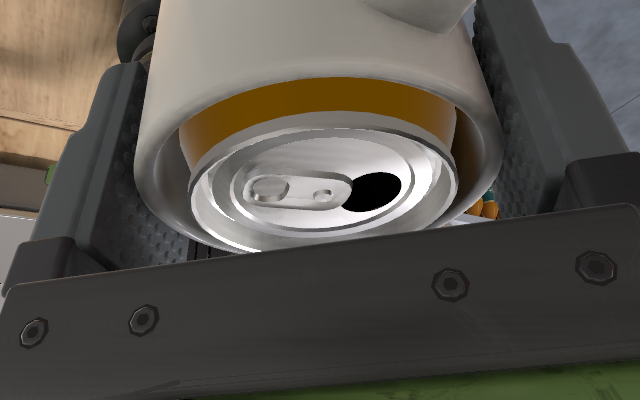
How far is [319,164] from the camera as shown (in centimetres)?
10.1

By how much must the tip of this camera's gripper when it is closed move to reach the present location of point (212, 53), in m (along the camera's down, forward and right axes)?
(0.005, -0.046, -0.017)

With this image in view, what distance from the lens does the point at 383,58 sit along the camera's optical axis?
7.7 cm

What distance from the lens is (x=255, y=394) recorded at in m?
0.063

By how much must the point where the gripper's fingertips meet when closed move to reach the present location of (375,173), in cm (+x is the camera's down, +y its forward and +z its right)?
(2.2, 1.6, 1.8)

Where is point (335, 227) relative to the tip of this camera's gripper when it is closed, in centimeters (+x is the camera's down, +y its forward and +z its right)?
(3.7, 0.0, 0.5)

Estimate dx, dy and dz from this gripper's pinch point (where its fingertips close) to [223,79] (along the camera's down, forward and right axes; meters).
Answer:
(0.011, -0.051, -0.014)

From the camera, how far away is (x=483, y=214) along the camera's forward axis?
212.7 centimetres

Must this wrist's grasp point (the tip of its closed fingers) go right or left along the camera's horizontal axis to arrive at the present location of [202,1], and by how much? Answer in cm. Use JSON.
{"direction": "left", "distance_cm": 2.1}

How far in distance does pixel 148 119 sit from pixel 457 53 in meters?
0.058

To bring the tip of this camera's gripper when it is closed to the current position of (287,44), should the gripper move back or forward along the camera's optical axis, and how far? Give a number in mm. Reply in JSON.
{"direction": "back", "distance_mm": 51}

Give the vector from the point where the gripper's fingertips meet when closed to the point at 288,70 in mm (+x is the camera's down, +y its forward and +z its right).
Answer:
(10, -52, -4)

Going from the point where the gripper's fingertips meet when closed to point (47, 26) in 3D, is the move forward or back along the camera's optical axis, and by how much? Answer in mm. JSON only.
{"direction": "forward", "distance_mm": 407}

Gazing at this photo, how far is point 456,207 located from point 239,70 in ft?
0.226

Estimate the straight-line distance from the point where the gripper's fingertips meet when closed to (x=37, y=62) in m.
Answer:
0.581

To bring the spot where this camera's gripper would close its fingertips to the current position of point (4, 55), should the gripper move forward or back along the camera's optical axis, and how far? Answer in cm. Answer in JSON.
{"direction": "forward", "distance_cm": 44.0}

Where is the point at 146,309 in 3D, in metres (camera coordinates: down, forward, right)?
(0.016, 0.070, -0.025)

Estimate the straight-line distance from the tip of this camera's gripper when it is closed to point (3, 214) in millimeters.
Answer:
729

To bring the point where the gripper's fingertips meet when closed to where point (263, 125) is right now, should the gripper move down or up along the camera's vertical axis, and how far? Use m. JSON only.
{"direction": "down", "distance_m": 0.017}
